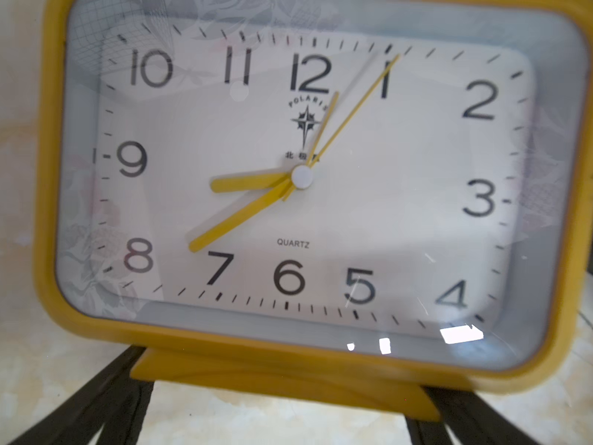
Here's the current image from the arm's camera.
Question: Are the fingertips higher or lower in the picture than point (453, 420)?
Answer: higher

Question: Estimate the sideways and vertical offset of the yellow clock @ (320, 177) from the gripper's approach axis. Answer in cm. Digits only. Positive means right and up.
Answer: [1.6, 6.2]

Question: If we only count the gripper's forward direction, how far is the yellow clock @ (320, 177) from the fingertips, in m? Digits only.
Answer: 0.014

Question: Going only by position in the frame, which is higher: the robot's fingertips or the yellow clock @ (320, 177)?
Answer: the yellow clock @ (320, 177)

